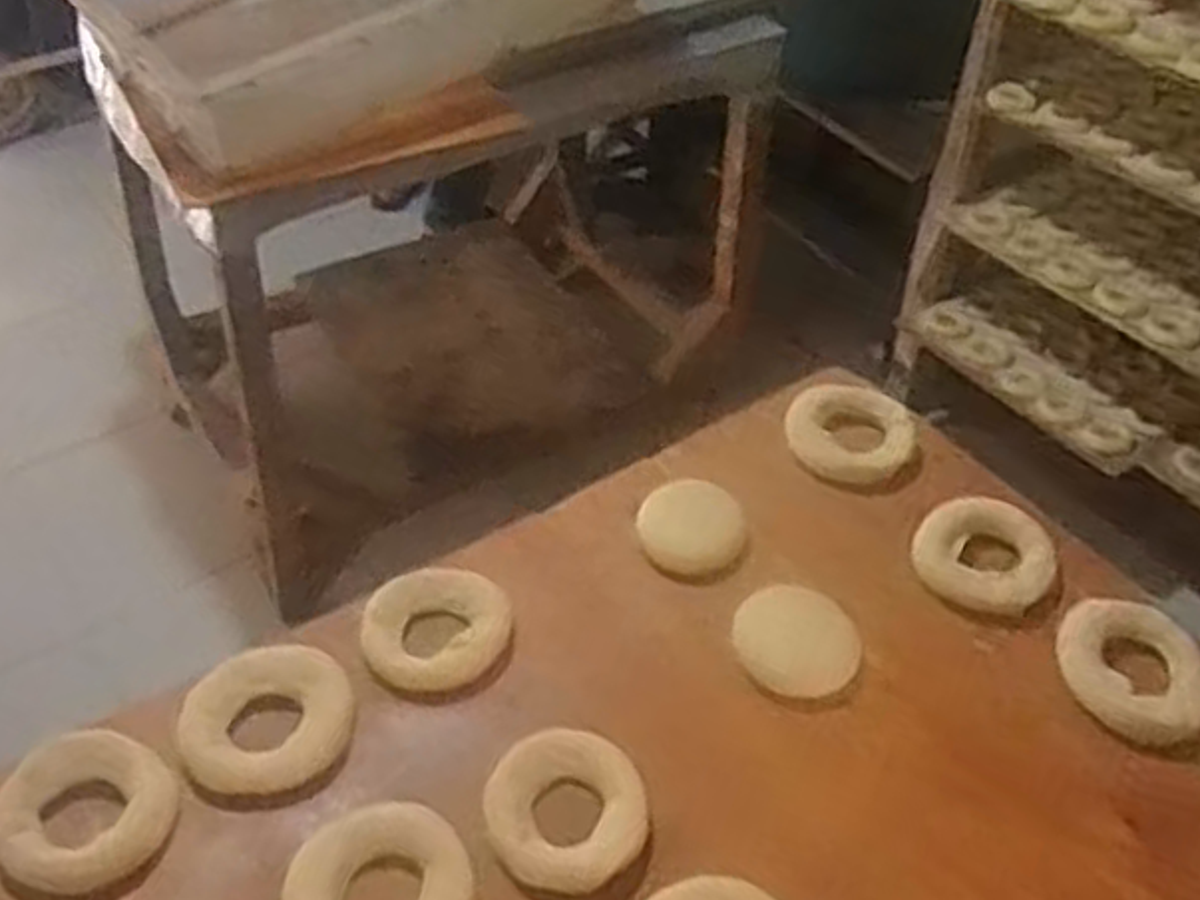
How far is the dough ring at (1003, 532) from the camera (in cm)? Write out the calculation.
Opposite edges: (910, 559), (1058, 559)
Real size ≈ 8.4 cm
Apparent size = 1058 - 910 = 148 px
Focal length ≈ 1250 px
Distance from the camera = focal length · real size / apparent size = 1250 · 8.4 / 148 = 70.9 cm
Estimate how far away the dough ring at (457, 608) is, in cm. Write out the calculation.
Opposite edges: (358, 633), (513, 633)
Real size ≈ 8.4 cm
Apparent size = 513 - 358 = 155 px
Distance from the camera = focal length · real size / apparent size = 1250 · 8.4 / 155 = 67.7 cm
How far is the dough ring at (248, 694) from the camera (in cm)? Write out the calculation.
Opposite edges: (176, 722), (354, 722)
Real size ≈ 9.0 cm
Apparent size = 354 - 176 = 178 px
Distance from the camera = focal length · real size / apparent size = 1250 · 9.0 / 178 = 63.2 cm
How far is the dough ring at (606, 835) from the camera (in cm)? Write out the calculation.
Opposite edges: (565, 728), (565, 898)
Real size ≈ 8.0 cm
Apparent size = 898 - 728 = 170 px
Distance from the camera = focal length · real size / apparent size = 1250 · 8.0 / 170 = 58.8 cm
